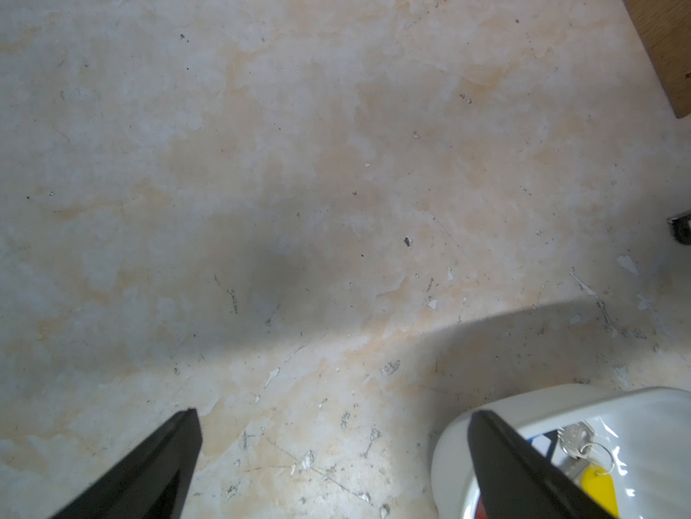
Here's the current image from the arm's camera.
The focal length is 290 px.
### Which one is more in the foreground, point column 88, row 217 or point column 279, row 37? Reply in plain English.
It's point column 88, row 217.

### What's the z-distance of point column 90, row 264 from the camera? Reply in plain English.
Depth: 0.193 meters.

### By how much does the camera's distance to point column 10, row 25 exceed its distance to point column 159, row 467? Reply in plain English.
Point column 10, row 25 is 0.138 meters farther back.

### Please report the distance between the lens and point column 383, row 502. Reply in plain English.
Around 0.186 meters.

